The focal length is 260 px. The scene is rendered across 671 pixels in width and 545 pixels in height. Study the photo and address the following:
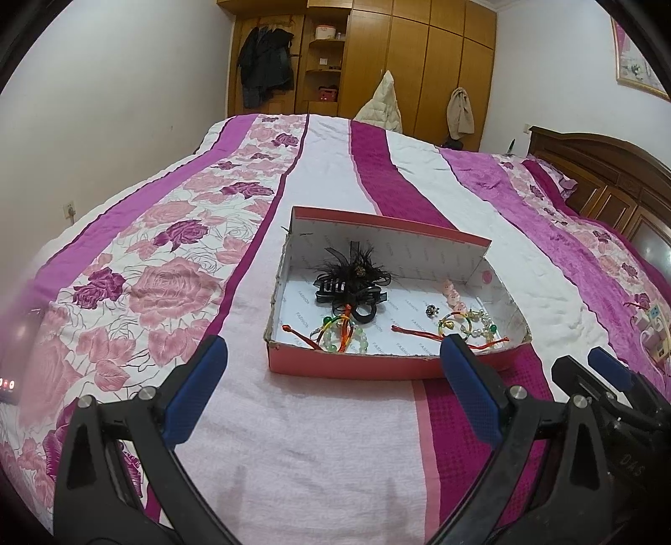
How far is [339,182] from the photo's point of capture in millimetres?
662

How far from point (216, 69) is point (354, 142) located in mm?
2356

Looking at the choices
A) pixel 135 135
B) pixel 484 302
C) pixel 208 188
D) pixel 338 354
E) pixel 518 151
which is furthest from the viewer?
pixel 518 151

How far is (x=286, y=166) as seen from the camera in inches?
29.16

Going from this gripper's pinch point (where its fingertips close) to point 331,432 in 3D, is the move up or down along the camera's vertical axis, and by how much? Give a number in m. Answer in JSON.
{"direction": "down", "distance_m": 0.096}

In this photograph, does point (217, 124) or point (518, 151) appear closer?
point (217, 124)

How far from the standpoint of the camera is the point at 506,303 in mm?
275

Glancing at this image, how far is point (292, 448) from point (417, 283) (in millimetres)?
266

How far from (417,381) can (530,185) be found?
1466 mm

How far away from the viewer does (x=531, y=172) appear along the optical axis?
3.789 feet

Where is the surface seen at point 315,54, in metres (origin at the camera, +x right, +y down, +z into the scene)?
(-0.171, -2.420, 2.194)

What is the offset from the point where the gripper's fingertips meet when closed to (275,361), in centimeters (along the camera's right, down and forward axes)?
(-4.5, 4.3, 6.9)

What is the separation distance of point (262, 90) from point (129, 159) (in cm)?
178.2

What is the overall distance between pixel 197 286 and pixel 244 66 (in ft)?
10.347

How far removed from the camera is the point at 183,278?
287 mm

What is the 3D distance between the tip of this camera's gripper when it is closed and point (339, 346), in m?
0.121

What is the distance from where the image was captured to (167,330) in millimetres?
225

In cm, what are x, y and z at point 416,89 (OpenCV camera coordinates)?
(84.9, -176.8, 201.9)

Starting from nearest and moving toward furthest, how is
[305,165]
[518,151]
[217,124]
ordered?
[305,165]
[217,124]
[518,151]

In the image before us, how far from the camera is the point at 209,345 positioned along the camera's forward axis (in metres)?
0.093

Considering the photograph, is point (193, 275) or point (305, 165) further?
point (305, 165)

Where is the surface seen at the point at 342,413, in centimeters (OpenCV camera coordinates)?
(0.9, 12.1, 18.8)

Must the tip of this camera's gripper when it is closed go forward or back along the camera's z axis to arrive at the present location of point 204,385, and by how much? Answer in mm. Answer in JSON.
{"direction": "back", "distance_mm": 50}

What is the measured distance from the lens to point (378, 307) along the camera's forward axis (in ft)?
0.973

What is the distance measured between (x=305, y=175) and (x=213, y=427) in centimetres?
64.7

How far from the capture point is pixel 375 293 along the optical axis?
0.276m

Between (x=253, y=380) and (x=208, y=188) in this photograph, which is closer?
(x=253, y=380)
